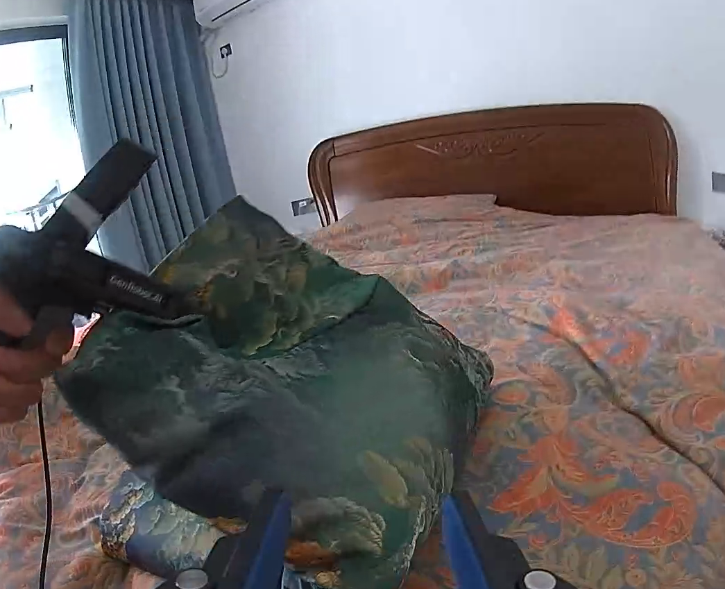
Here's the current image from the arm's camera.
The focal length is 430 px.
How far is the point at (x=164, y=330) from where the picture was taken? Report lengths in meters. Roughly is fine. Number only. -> 0.20
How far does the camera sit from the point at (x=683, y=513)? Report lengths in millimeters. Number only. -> 226
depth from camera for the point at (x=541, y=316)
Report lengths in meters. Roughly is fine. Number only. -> 0.62
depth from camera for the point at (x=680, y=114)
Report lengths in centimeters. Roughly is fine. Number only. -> 140
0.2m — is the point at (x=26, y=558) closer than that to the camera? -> no
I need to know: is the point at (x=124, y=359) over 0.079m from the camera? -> yes
